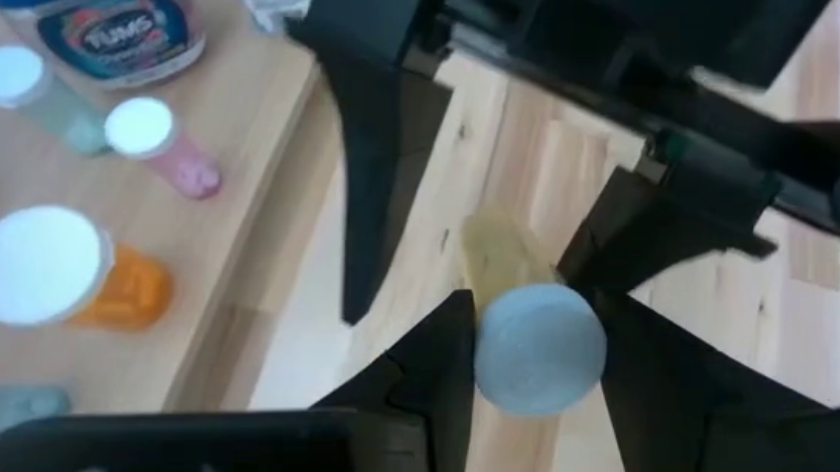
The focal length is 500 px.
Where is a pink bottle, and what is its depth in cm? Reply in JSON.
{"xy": [146, 135], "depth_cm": 21.0}
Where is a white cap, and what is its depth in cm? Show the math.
Position in the image: (50, 251)
Endpoints: (50, 206), (50, 322)
Size in pixels = 322 − 206 = 116 px
True size ≈ 4.5 cm
Depth = focal length × true size ÷ size in pixels = 500 × 4.5 ÷ 116 = 19.4 cm
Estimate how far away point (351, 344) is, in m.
0.297
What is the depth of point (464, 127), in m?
0.349
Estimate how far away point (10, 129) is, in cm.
26.5
